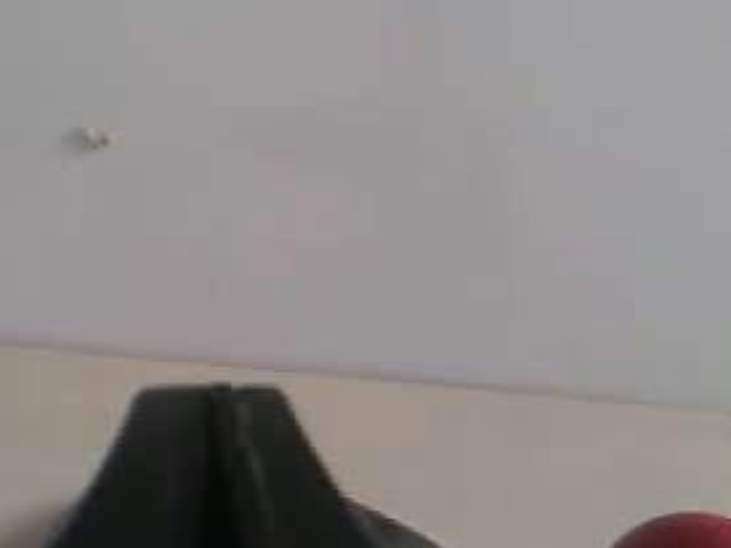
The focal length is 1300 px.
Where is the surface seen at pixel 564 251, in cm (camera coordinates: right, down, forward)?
(12.0, -1.5, 82.1)

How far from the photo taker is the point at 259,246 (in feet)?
2.457

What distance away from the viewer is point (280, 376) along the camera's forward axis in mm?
785

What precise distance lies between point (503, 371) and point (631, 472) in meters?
0.096

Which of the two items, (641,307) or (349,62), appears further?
(641,307)

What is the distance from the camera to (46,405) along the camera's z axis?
2.212ft

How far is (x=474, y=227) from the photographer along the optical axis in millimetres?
792

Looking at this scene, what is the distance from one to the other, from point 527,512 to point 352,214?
0.186m

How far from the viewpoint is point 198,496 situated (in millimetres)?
96

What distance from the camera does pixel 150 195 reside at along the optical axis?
712 mm

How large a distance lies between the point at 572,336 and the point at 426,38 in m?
0.229

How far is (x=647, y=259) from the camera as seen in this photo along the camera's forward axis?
84.3cm

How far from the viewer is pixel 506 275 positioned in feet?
2.672

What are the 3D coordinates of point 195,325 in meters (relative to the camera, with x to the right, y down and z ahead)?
(-0.098, 0.030, 0.758)

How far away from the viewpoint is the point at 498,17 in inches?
29.00

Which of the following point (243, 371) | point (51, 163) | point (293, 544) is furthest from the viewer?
point (243, 371)

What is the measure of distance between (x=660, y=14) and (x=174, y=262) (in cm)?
31.4

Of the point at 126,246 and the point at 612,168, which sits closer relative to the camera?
the point at 126,246

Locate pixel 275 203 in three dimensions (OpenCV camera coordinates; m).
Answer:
(-0.051, -0.039, 0.741)

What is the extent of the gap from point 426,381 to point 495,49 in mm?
216

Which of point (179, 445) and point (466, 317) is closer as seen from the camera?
point (179, 445)

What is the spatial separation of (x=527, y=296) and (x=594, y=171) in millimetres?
87

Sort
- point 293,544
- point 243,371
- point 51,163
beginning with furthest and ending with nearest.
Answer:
point 243,371
point 51,163
point 293,544
